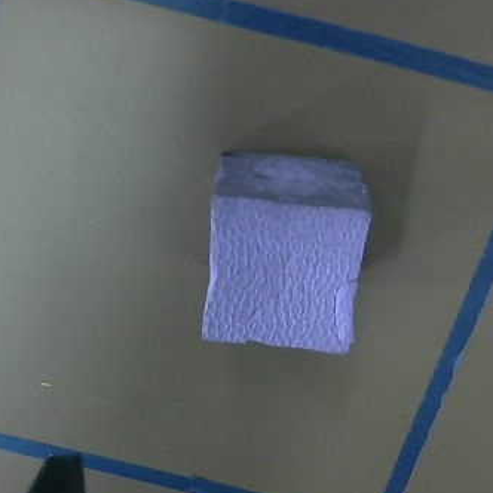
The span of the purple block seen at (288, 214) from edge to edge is 5.4 centimeters.
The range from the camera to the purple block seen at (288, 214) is 23.9 centimeters.
